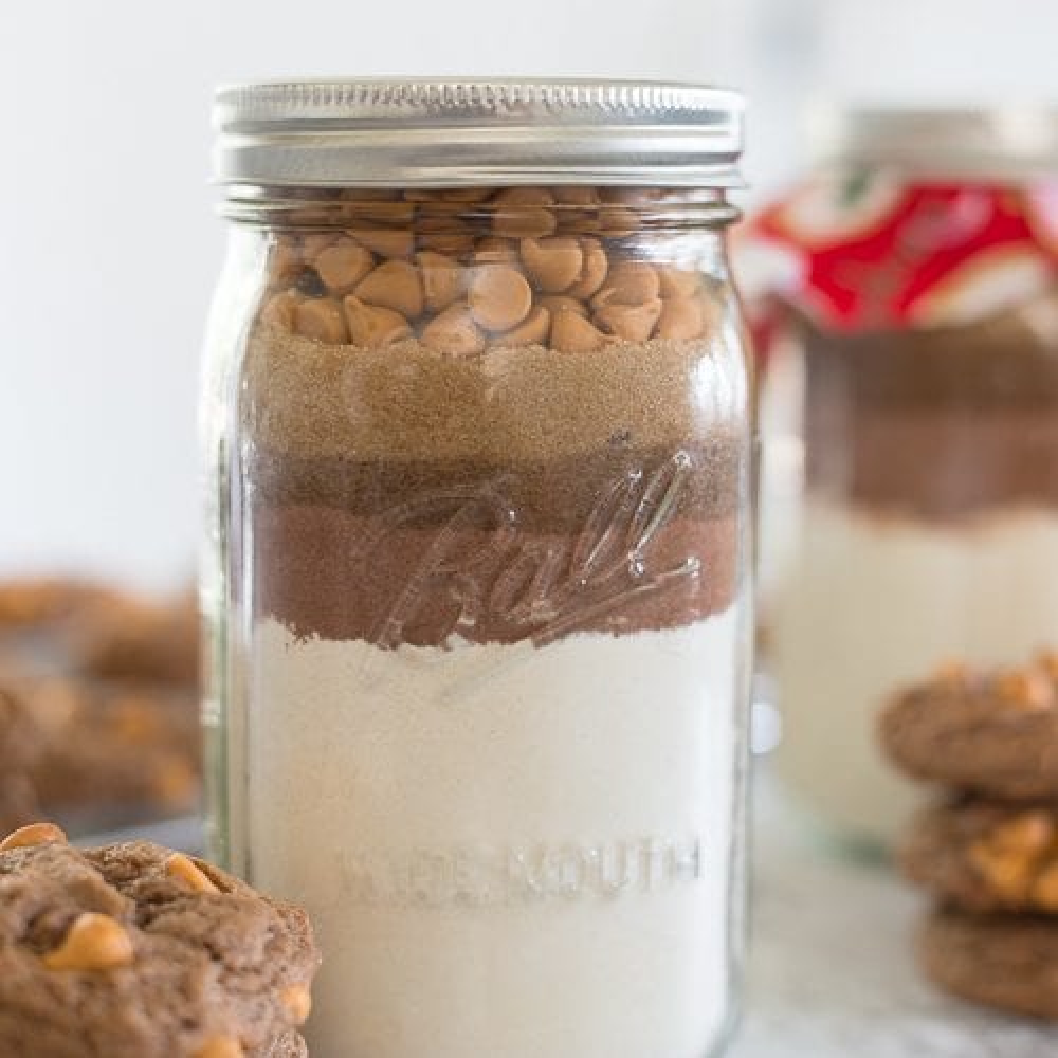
Input: Compute the real length of the silver metal jar lid at pixel <477, 134>. [centimeters] Roughly is fine.
Output: 9 centimetres, roughly.
Input: Okay, and how long is the brown sugar layer at pixel <483, 398>, in centimeters? Roughly is fine.
Output: It's about 9 centimetres long.
